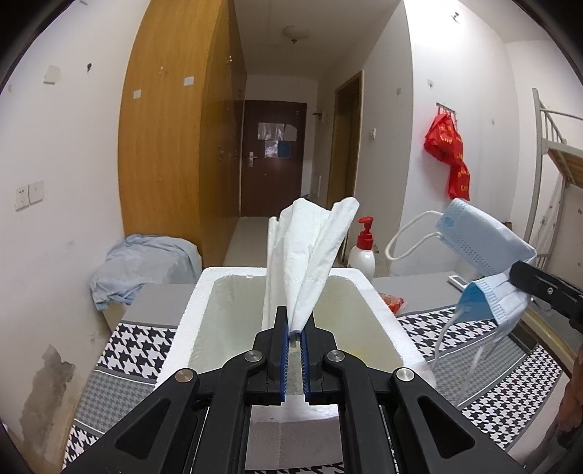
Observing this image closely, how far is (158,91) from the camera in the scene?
0.894 m

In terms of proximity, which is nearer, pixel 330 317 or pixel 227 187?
pixel 330 317

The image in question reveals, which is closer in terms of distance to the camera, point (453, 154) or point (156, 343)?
point (156, 343)

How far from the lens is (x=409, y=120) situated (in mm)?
1112

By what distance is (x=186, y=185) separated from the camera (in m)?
1.178

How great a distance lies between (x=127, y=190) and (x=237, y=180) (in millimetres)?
2363

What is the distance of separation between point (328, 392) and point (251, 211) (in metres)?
3.899

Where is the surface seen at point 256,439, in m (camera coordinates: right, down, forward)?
(-0.022, 0.110, 0.099)

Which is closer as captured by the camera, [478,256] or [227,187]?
[478,256]

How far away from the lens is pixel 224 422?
45 mm

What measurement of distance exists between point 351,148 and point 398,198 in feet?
3.907

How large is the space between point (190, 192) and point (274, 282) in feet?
4.176

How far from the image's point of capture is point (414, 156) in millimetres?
1175

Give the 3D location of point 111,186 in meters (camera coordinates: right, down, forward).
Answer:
(-1.120, -0.417, 0.998)

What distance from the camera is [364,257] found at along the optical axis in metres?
0.352

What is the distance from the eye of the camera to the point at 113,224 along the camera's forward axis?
1.077 meters

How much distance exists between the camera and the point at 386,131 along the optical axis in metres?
1.398
